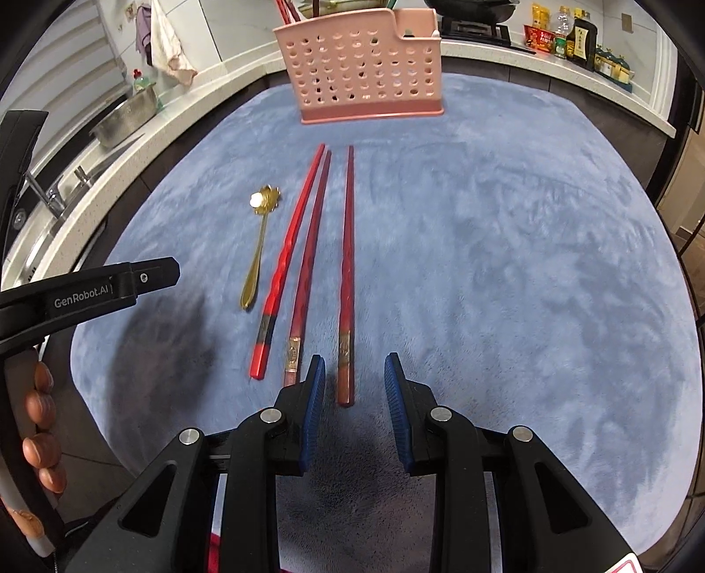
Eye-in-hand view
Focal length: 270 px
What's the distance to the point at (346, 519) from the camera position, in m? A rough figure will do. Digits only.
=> 0.10
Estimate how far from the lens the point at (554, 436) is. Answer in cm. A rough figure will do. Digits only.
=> 10
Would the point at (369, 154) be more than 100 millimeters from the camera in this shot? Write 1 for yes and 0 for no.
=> 1
